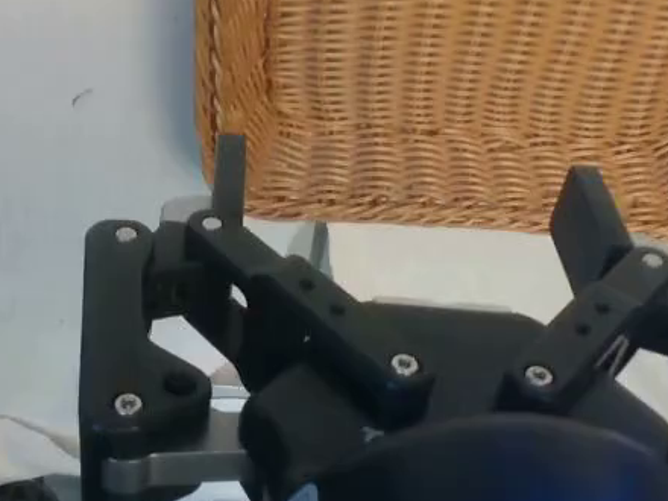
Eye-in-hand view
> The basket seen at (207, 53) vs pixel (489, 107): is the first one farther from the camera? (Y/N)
N
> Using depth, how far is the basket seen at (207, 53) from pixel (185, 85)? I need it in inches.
roughly 3.3 in
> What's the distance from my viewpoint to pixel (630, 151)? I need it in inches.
roughly 21.3 in
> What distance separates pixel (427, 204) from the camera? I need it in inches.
roughly 20.4 in
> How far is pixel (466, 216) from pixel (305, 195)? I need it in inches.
roughly 3.5 in
